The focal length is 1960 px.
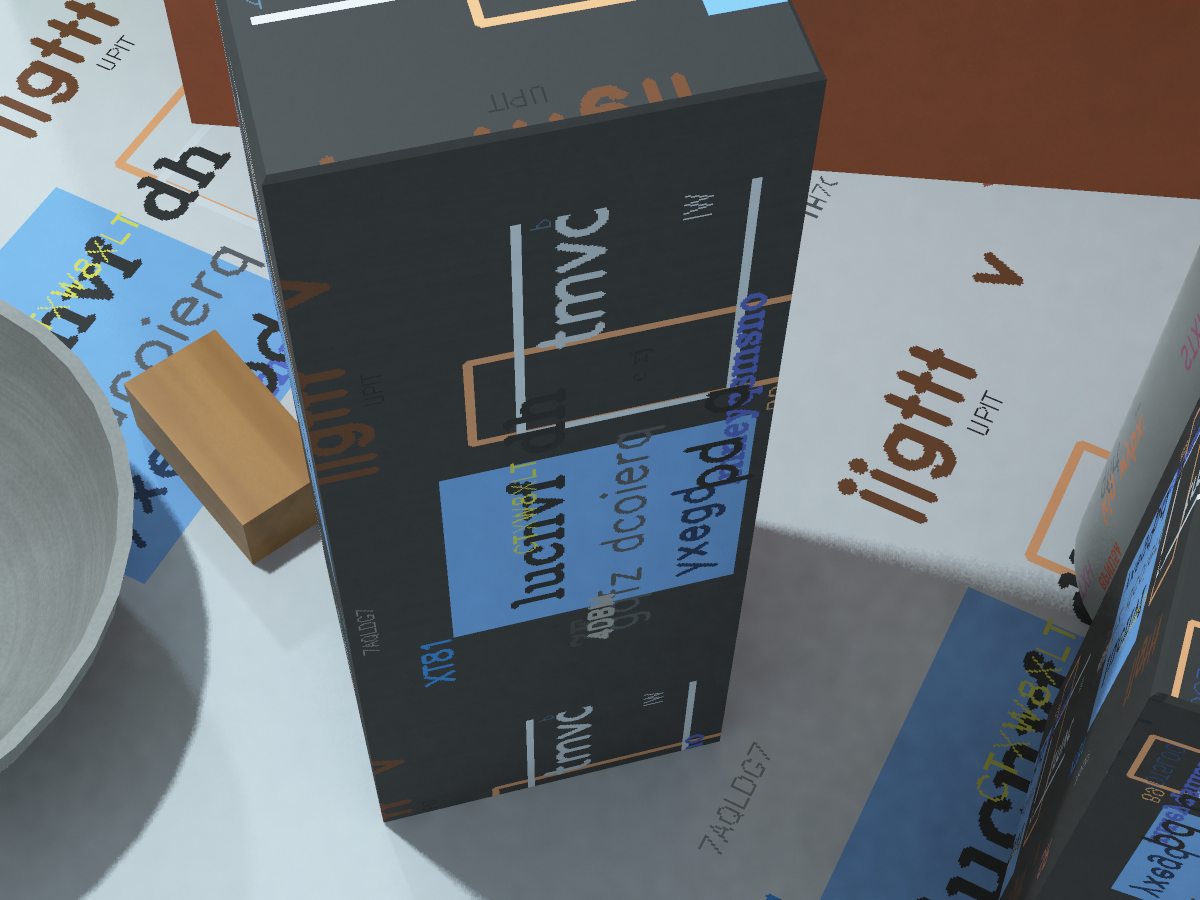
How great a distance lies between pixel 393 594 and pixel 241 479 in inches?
4.25

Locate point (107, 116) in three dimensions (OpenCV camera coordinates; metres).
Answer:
(-0.123, -0.083, 0.490)

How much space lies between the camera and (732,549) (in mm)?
333

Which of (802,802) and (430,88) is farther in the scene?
(802,802)

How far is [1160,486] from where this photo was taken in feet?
1.07

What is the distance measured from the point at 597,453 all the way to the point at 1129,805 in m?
0.09

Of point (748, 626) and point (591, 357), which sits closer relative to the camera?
point (591, 357)

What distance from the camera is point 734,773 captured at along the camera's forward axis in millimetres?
396

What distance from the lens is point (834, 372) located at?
451 millimetres

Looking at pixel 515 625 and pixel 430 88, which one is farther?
pixel 515 625

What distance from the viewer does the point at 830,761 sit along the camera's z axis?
398mm

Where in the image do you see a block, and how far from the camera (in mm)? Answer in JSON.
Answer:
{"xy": [227, 443], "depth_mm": 418}

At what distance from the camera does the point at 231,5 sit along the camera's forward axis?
24.4cm

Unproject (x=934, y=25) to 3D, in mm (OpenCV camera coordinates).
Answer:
(75, -96, 441)

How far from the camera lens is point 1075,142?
0.47m

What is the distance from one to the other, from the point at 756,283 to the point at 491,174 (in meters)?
0.05

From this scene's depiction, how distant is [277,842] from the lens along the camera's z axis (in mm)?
386

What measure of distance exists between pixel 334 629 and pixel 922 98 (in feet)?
0.61
